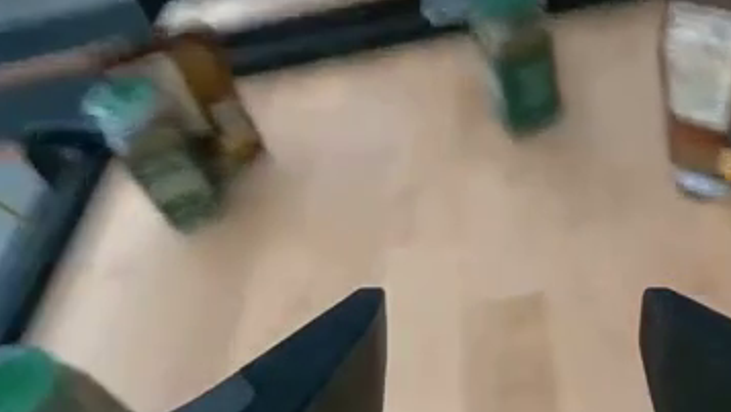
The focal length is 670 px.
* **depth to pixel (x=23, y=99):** 2.63 m
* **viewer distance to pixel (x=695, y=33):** 0.33 m
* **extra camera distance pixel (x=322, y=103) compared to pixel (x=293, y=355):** 0.48 m
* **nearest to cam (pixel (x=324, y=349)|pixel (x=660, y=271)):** pixel (x=324, y=349)
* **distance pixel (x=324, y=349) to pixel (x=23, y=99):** 2.87 m
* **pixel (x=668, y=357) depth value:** 0.09 m
